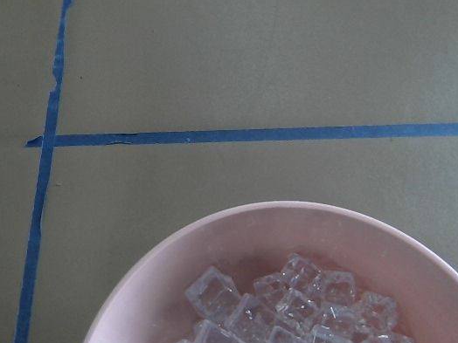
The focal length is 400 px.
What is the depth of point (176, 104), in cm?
33.0
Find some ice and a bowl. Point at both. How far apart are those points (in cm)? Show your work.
Ice: at (214, 298), depth ≈ 24.4 cm
Bowl: at (247, 241), depth ≈ 22.8 cm
Offset across the image ≈ 4.1 cm
Depth offset = 24.4 − 22.8 = 1.6 cm
Straight-line distance = √(offset across the image² + depth offset²) = √(4.1² + 1.6²) = 4.4 cm
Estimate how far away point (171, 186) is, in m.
0.310
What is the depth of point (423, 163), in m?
0.302
